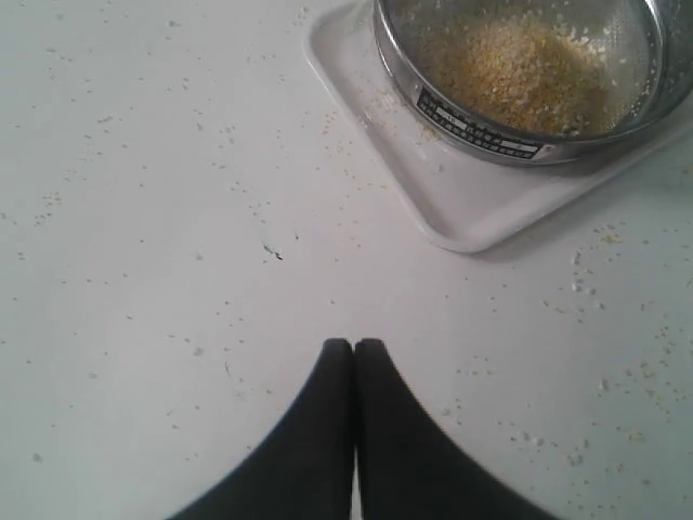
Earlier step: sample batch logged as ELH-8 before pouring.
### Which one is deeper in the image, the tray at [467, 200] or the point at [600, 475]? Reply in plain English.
Looks like the tray at [467, 200].

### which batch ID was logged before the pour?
The logged batch ID was ELH-8.

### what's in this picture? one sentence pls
A dark two-fingered gripper is over a white surface scattered with grains, with a round metal sieve of tan granular material on a white tray at the upper right.

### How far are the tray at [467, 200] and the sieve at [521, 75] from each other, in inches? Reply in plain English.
Somewhere around 3 in.

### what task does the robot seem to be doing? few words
Probably sieving granular material

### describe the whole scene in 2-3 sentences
A metal-rimmed sieve holding tan and pale grains sits on a white tray in the upper right, partly cut off by the frame. The white surface around it is littered with loose grains and a few dark specks. Dark gripper fingers point in from the bottom edge.

